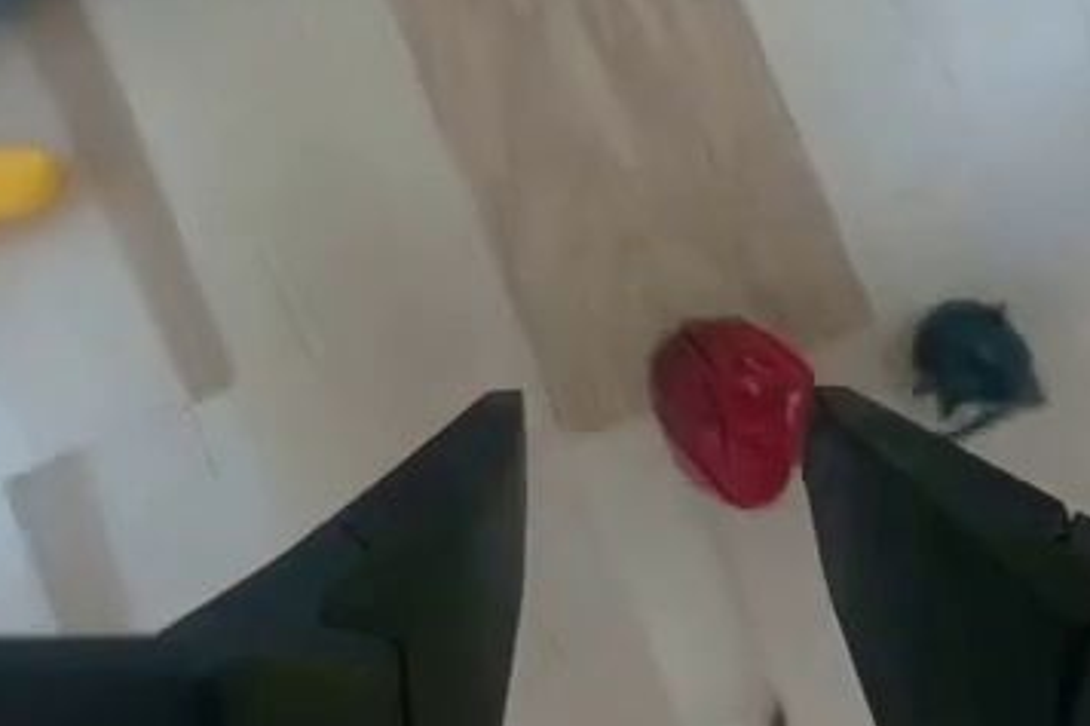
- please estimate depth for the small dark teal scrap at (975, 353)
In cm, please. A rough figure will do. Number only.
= 13
